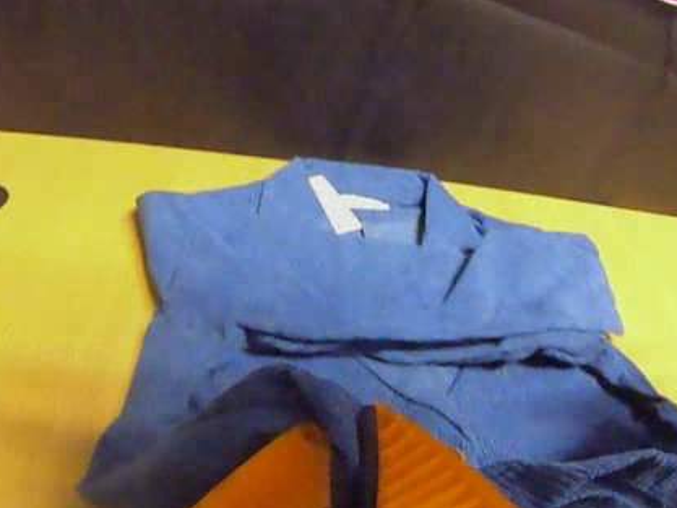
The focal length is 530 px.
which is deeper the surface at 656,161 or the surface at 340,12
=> surface at 656,161
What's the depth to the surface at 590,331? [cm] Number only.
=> 38.0
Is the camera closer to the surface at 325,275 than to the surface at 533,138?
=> Yes
